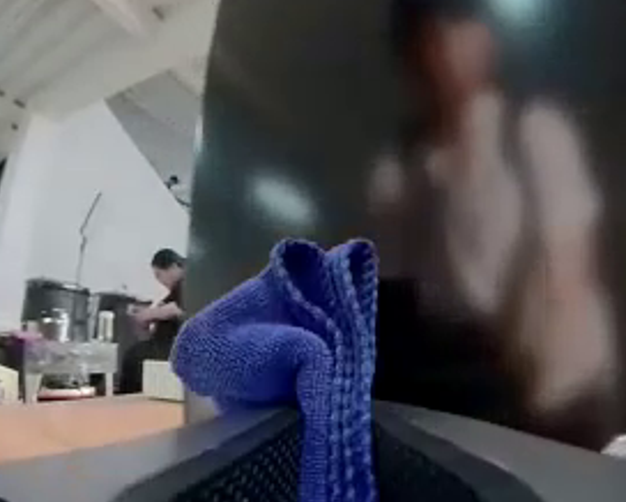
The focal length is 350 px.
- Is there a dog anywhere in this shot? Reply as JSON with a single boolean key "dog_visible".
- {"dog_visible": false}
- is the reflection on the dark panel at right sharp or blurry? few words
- Blurry, soft reflection.
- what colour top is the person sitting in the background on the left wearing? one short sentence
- The seated person's top is black.
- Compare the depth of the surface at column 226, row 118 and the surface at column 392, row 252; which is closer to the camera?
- The surface at column 392, row 252.
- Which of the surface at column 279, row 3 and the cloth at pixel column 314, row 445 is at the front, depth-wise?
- The cloth at pixel column 314, row 445.
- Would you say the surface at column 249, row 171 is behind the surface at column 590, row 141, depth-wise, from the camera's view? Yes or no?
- Yes.
